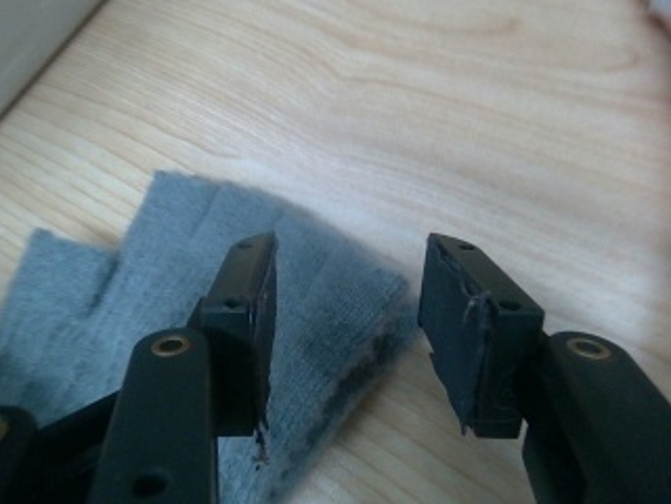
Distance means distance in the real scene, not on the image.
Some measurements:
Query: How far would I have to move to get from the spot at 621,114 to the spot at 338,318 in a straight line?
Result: Straight line: 11.8cm.
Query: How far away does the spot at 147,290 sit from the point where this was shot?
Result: The spot at 147,290 sits about 12.3cm away.
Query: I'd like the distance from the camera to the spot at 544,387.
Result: Roughly 6.8cm.
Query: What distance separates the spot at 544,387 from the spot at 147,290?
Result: Straight line: 9.9cm.
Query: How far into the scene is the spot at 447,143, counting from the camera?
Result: The camera is 16.0cm from the spot at 447,143.
